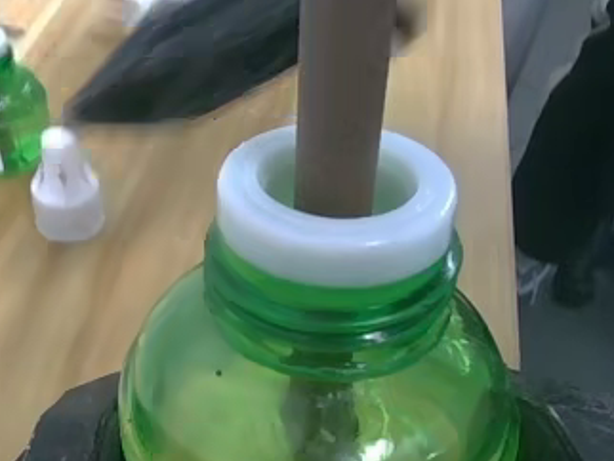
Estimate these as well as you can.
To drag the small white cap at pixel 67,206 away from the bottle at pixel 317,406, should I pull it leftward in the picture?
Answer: yes
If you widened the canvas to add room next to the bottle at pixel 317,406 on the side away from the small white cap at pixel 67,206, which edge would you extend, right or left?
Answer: right
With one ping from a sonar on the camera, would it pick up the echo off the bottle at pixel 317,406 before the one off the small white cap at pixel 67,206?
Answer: yes
